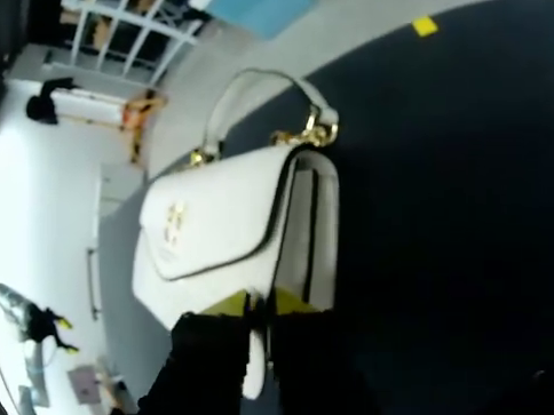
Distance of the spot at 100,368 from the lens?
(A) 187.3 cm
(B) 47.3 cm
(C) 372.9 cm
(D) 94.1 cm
A
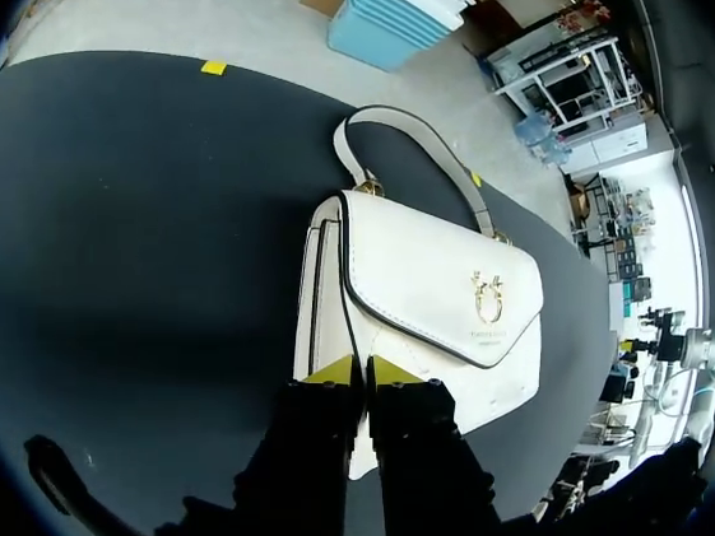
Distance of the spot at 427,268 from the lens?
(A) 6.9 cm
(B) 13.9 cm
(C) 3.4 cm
B
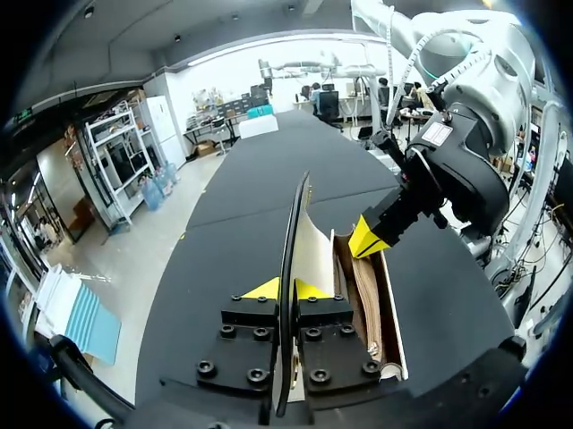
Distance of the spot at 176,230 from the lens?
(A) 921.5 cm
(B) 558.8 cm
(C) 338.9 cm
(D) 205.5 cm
D
